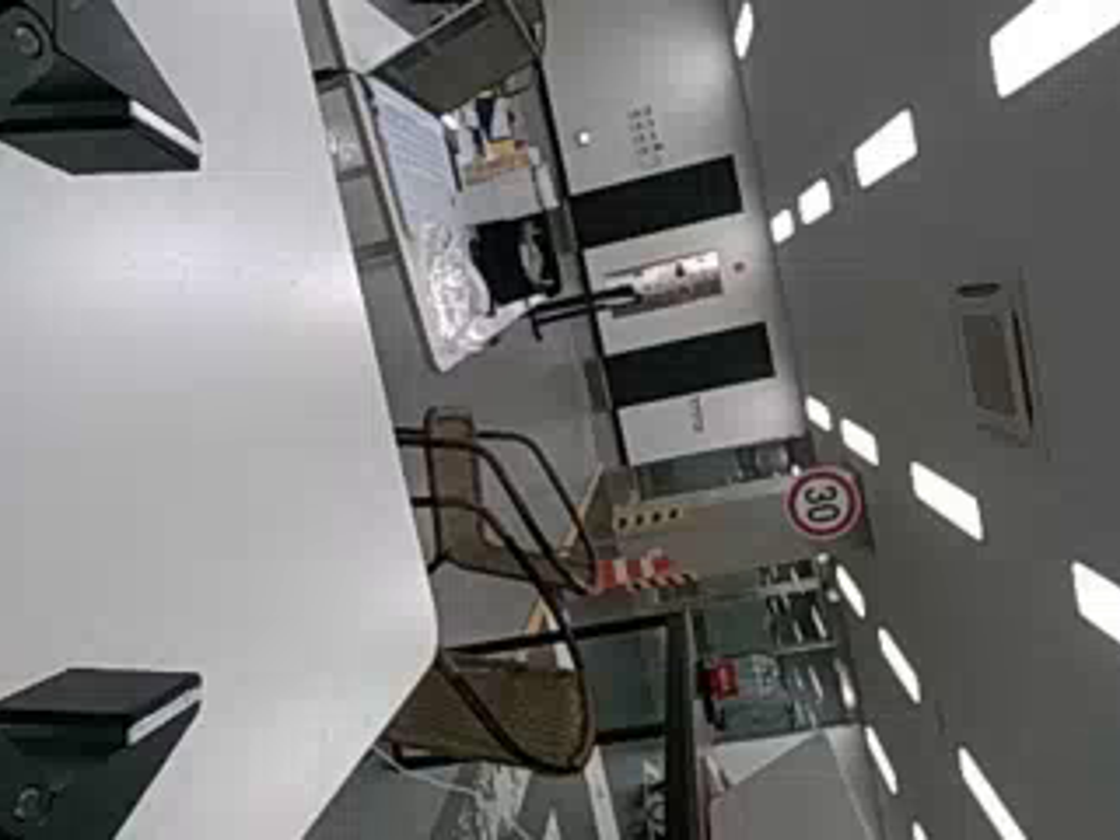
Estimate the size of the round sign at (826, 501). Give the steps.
Actual span ≈ 45.2 cm
Opposite edges: (788, 515), (858, 491)
Apparent span = √((858 - 788)² + (515 - 491)²) = 74 px
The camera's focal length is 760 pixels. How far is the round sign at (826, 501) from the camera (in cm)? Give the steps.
Depth = focal length · actual span / apparent span = 760 · 45.2 / 74 = 464.2 cm
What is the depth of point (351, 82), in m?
1.073
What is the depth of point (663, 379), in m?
10.591
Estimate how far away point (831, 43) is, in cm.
577.7
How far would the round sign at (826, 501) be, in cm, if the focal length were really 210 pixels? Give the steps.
Depth = focal length · actual span / apparent span = 210 · 45.2 / 74 = 128.3 cm
